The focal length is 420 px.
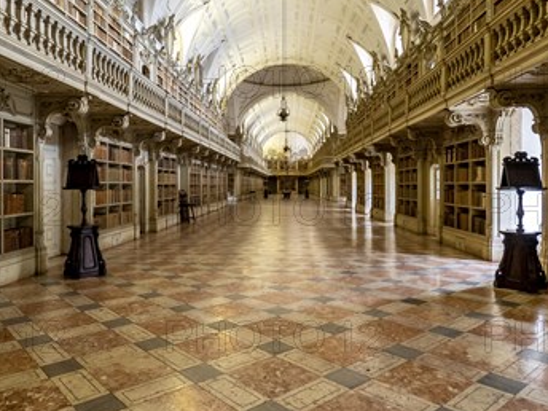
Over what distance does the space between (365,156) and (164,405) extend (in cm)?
1643

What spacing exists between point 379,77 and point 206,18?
8.20 metres

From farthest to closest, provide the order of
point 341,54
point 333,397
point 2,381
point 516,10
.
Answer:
point 341,54 → point 516,10 → point 2,381 → point 333,397

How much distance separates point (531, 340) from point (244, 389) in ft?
8.76

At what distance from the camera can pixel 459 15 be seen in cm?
675

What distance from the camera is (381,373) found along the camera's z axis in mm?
3185

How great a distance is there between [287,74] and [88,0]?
27550 millimetres

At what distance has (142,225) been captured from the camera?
526 inches

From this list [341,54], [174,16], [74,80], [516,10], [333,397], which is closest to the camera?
[333,397]

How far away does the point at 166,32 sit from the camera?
13.7 m

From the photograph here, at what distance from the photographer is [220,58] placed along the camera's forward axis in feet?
76.4

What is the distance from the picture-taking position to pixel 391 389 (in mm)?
2939

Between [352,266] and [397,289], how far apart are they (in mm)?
1705

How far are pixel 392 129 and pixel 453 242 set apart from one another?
137 inches

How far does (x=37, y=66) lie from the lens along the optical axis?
5.50 meters

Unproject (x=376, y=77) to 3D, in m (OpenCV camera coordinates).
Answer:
(4.65, -5.80, 17.79)

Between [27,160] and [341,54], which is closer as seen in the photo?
[27,160]

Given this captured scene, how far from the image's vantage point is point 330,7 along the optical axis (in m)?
19.1

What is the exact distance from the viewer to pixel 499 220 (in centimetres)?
758

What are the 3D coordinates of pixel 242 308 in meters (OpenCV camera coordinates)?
(-0.33, 1.17, 5.07)

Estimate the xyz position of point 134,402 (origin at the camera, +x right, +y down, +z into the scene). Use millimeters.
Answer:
(-877, 1254, 2970)

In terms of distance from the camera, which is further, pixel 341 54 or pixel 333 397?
pixel 341 54

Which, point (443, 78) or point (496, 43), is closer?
point (496, 43)
